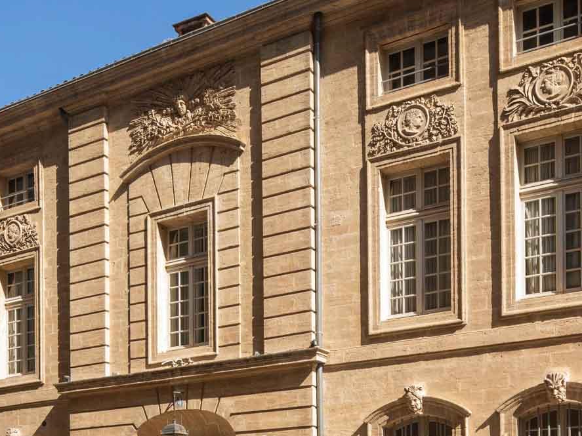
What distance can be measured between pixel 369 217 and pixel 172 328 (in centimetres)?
461

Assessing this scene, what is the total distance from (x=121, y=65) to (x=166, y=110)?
124 cm

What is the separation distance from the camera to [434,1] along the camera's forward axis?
19126mm

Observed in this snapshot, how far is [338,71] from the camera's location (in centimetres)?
2013

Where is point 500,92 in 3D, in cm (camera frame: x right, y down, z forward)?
(290, -174, 1831)

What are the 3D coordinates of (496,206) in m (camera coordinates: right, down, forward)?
(2.84, -0.16, 18.19)

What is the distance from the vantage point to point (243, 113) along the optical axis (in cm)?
2111

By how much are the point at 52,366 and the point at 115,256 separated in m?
2.59

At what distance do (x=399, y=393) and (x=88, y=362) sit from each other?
21.4 ft

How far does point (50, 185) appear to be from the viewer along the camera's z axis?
79.7 ft

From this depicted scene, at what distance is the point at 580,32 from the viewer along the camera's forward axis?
17.9 meters

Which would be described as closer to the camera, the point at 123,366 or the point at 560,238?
the point at 560,238

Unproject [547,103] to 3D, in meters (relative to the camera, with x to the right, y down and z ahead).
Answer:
(3.46, -1.55, 17.87)

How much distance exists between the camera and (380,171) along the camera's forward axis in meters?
19.5

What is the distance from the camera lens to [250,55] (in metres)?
21.2

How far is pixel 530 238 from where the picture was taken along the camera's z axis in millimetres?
18089

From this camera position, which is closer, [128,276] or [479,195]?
[479,195]

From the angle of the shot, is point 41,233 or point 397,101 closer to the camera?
point 397,101

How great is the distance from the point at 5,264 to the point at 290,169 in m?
7.39

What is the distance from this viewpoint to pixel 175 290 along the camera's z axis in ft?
72.8

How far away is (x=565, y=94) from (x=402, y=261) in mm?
3469
